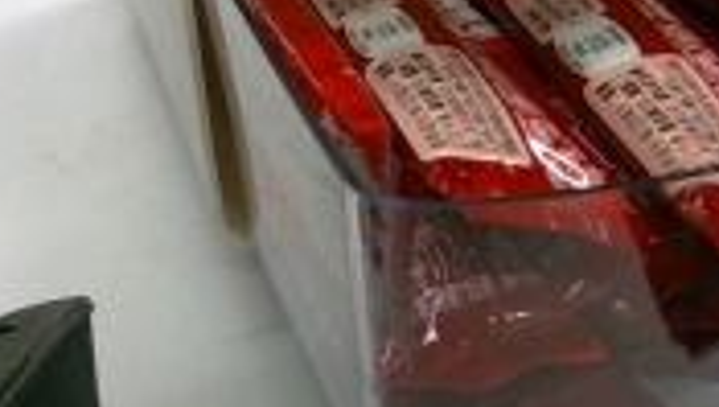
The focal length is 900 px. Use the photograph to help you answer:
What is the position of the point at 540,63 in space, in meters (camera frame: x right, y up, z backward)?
(0.027, 0.020, -0.133)

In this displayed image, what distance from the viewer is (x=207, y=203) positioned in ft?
0.685

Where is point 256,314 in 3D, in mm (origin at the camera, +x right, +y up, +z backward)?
(-21, -23, -181)

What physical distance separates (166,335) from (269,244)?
0.037 metres

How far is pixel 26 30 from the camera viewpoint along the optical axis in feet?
0.902

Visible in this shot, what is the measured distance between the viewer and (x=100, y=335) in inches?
7.05

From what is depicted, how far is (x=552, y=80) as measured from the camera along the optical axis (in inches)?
5.08

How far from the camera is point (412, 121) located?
103 mm

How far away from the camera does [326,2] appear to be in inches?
5.30

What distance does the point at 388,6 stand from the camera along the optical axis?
13.2 cm

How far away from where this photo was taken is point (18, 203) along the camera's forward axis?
0.212 metres

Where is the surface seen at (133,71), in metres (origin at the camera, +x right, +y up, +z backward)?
(-0.063, 0.036, -0.254)

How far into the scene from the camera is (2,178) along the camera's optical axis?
219 mm
